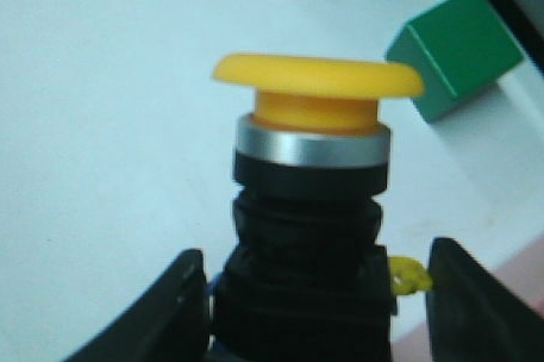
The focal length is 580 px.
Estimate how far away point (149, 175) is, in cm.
32.4
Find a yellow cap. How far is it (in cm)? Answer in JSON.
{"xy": [305, 94], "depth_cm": 9.1}
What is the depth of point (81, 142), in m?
0.323
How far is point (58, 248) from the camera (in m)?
0.308
